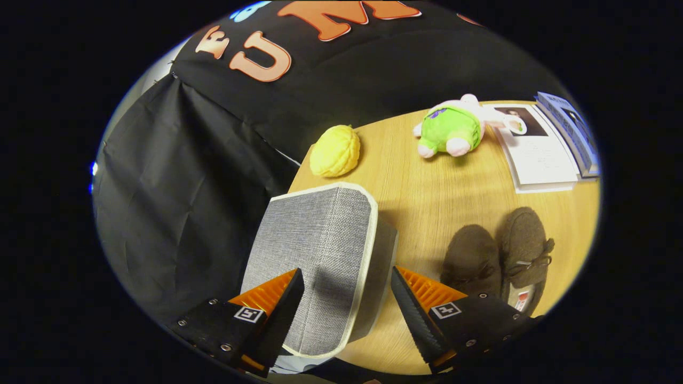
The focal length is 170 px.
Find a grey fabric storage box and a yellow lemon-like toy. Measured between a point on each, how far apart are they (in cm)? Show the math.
Grey fabric storage box: pixel (315, 256), depth: about 15.5 cm
Yellow lemon-like toy: pixel (335, 151), depth: about 42.9 cm
Offset in the image plane: about 20.1 cm
Depth offset = 42.9 - 15.5 = 27.4 cm
Straight-line distance = sqrt(offset in the image plane^2 + depth offset^2) = sqrt(20.1^2 + 27.4^2) = 34.0 cm
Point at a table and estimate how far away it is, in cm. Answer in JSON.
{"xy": [427, 186], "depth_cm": 32.7}
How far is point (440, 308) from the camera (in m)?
0.066
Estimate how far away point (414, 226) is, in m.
0.302
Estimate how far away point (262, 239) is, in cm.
23.2
